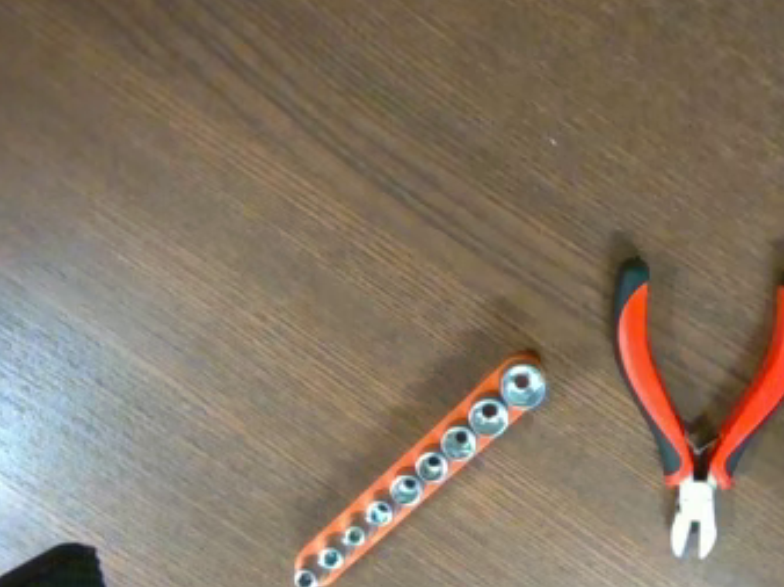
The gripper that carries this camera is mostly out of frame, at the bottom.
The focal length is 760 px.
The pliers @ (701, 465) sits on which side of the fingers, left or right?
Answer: Right
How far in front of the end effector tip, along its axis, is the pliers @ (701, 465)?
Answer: 151 mm
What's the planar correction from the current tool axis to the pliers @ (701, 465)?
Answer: 86 mm right, 97 mm down
